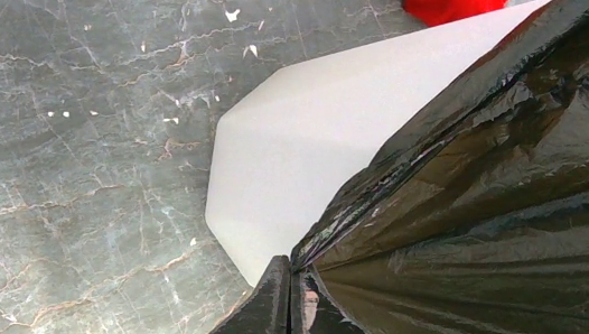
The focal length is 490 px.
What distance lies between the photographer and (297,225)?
23.0 centimetres

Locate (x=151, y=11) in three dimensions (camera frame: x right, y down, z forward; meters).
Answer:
(-0.078, -0.084, 0.271)

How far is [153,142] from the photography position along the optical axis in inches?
10.86

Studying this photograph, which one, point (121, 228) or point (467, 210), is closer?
point (467, 210)

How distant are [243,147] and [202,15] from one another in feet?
0.277

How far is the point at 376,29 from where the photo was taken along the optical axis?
0.396 metres

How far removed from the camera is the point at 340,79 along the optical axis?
233mm

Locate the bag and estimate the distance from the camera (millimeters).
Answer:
[576,182], 132 millimeters

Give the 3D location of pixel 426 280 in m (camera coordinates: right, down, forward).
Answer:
(0.039, 0.034, 0.140)

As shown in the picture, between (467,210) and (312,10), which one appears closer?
(467,210)

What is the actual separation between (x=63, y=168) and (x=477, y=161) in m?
0.200

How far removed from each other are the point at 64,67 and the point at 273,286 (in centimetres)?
18.7

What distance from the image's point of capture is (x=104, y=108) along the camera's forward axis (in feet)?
0.843

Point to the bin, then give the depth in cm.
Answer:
(318, 152), 22.0 cm

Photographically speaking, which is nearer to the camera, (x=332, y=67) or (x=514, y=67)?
(x=514, y=67)

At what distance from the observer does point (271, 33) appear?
0.326 metres

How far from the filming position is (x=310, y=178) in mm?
222

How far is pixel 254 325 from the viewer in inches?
3.49

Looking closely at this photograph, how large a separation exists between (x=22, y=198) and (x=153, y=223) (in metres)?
0.070
